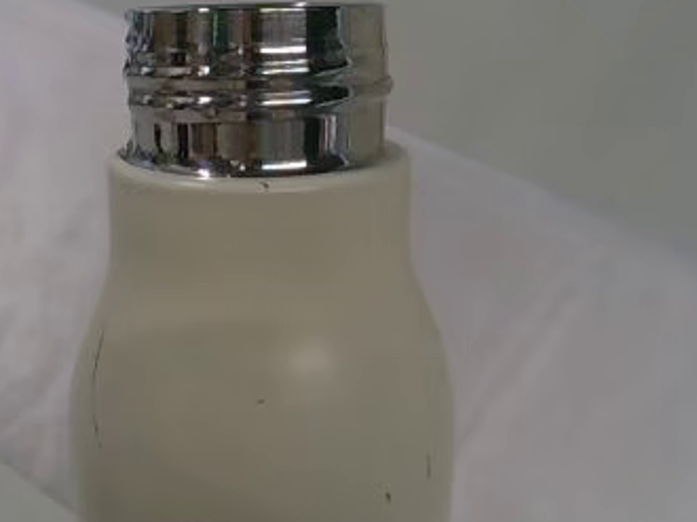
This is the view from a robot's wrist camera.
Operator: Can you estimate how far the spot at (119, 117) is from the spot at (305, 370) (inches)?
Robot: 19.7 inches
Operator: Can you estimate how far the spot at (269, 28) is from the spot at (351, 512) (inches)?
Robot: 2.8 inches
Operator: Can you estimate how far the spot at (184, 70) is from the spot at (505, 427) (inches)?
Robot: 16.4 inches
Operator: Distance of the spot at (505, 427) from the lens (inches)?
Robot: 19.5 inches
Operator: depth of the spot at (307, 334)
(in inches)
Robot: 4.6 inches
